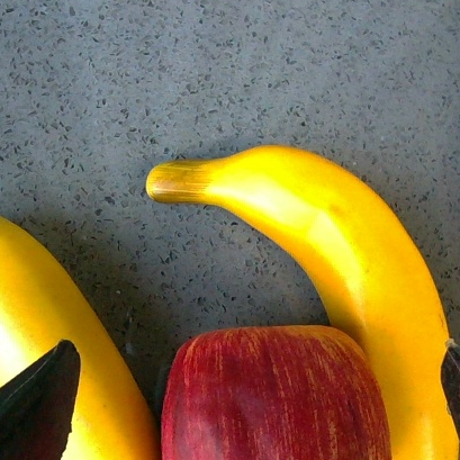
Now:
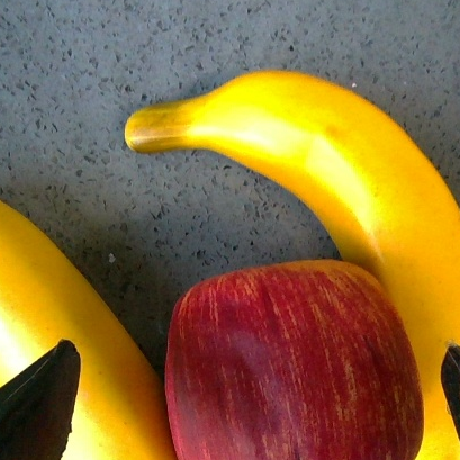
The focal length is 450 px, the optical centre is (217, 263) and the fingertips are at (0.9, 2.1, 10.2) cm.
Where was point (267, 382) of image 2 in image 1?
[261, 434]
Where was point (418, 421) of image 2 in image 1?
out of view
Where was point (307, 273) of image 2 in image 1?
[304, 339]
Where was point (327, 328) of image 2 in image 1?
[318, 392]
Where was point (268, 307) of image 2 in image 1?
[268, 367]
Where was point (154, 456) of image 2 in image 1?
out of view
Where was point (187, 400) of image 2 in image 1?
[185, 441]
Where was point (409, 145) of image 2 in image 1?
[399, 228]
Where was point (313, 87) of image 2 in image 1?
[321, 167]
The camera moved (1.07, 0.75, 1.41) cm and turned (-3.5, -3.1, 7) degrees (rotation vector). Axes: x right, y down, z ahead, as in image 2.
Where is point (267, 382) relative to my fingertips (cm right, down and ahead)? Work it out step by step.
Same point in image 1: (261, 434)
Lens distortion: small
Corrected for the turn = (261, 434) rotated by (3.5, 3.1, -7) degrees = (303, 397)
Disparity in x = 303 - 267 = 36 px
Pixels from centre = 303 - 217 = 86 px
Depth = (focal length · move right - pixels from centre · move ahead) / disparity = (450 · 1.07 - 86 · 1.41) / 36 = (481.5 - 121.26) / 36 = 360.24 / 36 = 10.0 cm
Right of the camera = (x - centre x) · depth / focal length = (267 - 217) · 10.0 / 450 = 1.1 cm
Down from the camera = (y - centre y) · depth / focal length = (382 - 263) · 10.0 / 450 = 2.6 cm
Offset = (right, down, depth) - fingertips = (1.1, 2.6, 10.0) - (0.9, 2.1, 10.2) = (0.2, 0.5, -0.2) cm
Between the fingers? yes
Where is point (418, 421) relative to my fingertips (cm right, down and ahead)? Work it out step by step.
Same point in image 1: out of view, so can't triangulate
Estimated depth ≈ 10.7 cm
Right of the camera = (x - centre x) · depth / focal length = (418 - 217) · 10.7 / 450 = 4.8 cm
Down from the camera = (y - centre y) · depth / focal length = (421 - 263) · 10.7 / 450 = 3.8 cm
Offset = (right, down, depth) - fingertips = (4.8, 3.8, 10.7) - (0.9, 2.1, 10.2) = (3.9, 1.7, 0.5) cm
Between the fingers? maybe
